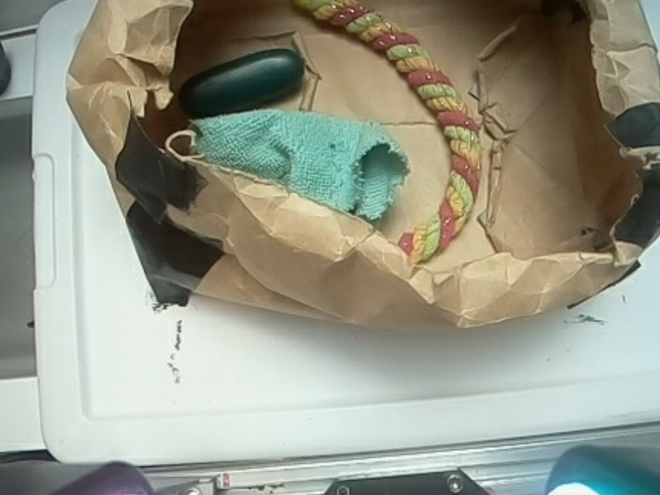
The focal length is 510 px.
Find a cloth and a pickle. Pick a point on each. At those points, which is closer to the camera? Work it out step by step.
Cloth: at (303, 154), depth ~ 25.4 cm
Pickle: at (238, 81), depth ~ 28.9 cm
Comparison: 25.4 < 28.9
Answer: cloth
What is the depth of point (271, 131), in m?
0.253
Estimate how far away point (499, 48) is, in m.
0.300
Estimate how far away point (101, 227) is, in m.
0.301
